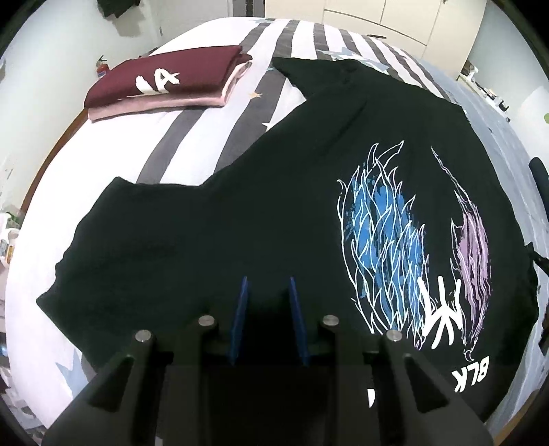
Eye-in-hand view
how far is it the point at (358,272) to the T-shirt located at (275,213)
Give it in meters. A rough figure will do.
0.09 m
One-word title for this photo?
Laundry
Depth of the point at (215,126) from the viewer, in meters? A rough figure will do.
0.27 m
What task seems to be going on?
Folding clothes
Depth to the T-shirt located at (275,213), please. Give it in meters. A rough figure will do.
0.19 m
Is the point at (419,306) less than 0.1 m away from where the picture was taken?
No
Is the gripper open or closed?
The gripper is open.
